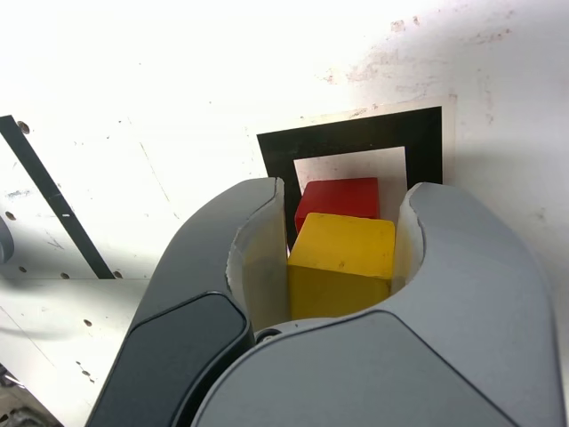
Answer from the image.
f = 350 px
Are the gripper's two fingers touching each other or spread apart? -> Spread apart
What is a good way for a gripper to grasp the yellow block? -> Squeeze it evenly on two opposite flat sides.
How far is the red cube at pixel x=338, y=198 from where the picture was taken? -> About 18.4 centimetres.
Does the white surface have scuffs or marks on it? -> Yes, it does.
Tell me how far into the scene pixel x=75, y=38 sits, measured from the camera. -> I'd estimate 19.4 centimetres.
